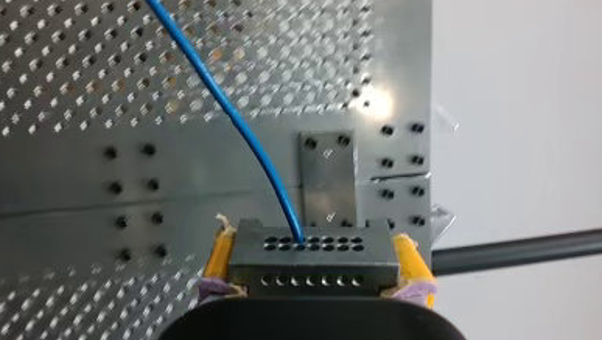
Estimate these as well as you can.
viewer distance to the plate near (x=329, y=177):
43.2 cm.
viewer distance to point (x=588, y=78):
46.1 cm.
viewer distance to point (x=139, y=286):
42.6 cm.
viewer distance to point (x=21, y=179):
39.5 cm.
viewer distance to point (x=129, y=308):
42.9 cm.
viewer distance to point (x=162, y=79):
39.9 cm.
